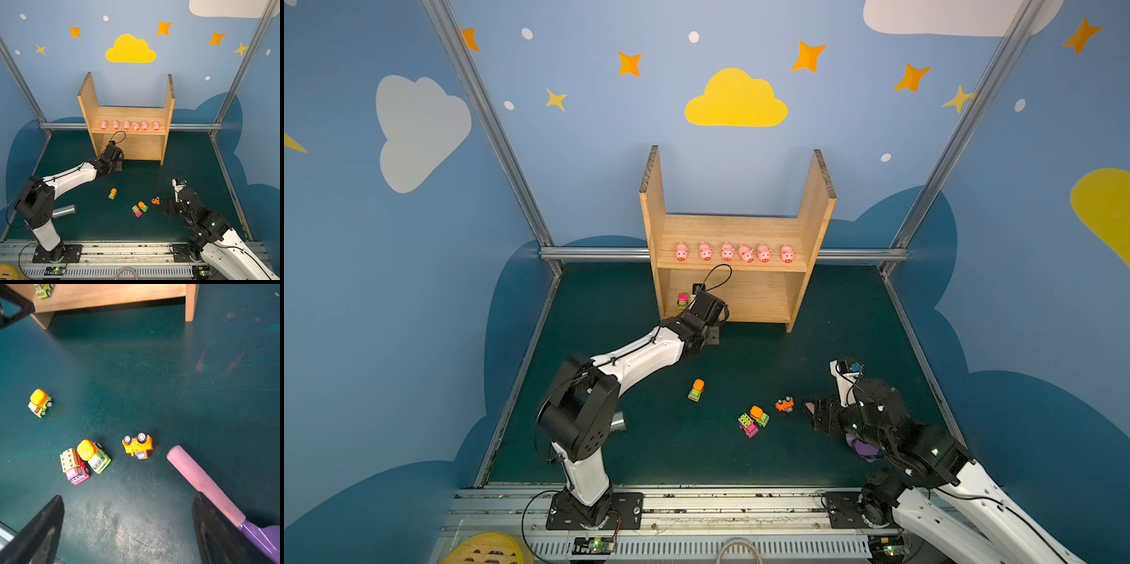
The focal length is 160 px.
**Question:** Range to the tipped orange car at column 137, row 445?
**Answer:** Approx. 9.3 inches.

**Question:** Estimate, in the real 3D scene, the distance from the tipped orange car at column 137, row 445 to point column 157, row 437.
**Answer:** Approx. 1.6 inches.

**Question:** Is it point column 34, row 487 or point column 91, row 320 that's closer to the camera?
**Answer:** Point column 34, row 487.

**Question:** In terms of distance to the camera, which is greater: point column 265, row 494 or point column 222, row 362?
**Answer:** Point column 222, row 362.

